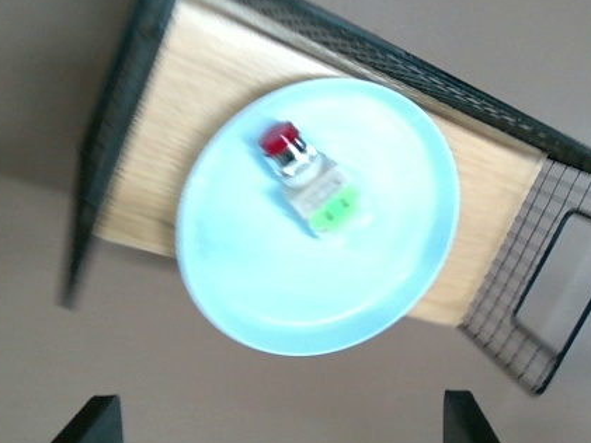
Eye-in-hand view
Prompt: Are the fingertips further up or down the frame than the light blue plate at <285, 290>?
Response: The fingertips are further down in the frame.

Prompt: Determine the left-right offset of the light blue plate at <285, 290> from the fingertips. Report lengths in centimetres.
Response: My estimate is 1.3 cm to the left.

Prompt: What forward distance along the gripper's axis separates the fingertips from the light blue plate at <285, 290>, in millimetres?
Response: Roughly 199 mm ahead of the tips.

